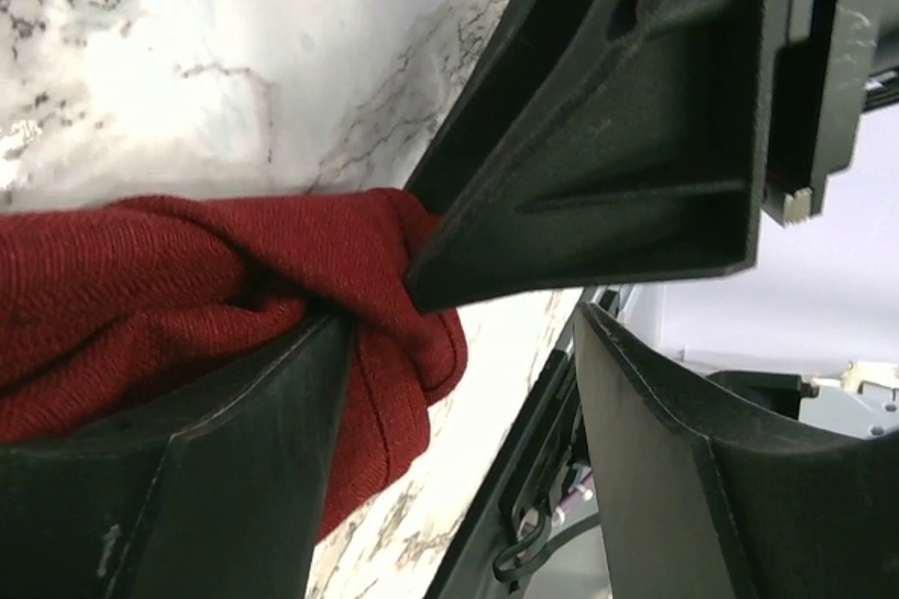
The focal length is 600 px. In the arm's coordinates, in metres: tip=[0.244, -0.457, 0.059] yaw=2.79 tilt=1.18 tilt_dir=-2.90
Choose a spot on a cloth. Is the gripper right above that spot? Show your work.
Cloth: pixel (129, 296)
Where the gripper would land: (439, 311)
Gap right in the picture ≈ -0.065 m
Gap up in the picture ≈ 0.026 m
Picture right, in the arm's axes = (cos(yaw), sin(yaw)) = (cos(2.79), sin(2.79)) = (-0.939, 0.344)
Picture up, in the arm's axes = (-sin(yaw), cos(yaw)) = (-0.344, -0.939)
Move = gap right * picture right + gap up * picture up = -0.065 * (-0.939, 0.344) + 0.026 * (-0.344, -0.939) = (0.052, -0.047) m
New position = tip + move = (0.244, -0.457) + (0.052, -0.047) = (0.296, -0.504) m
Distance to move = sqrt(0.052^2 + (-0.047)^2) = 0.070 m
Lined up (within 0.02 m)? 0.070 >= 0.02, so no
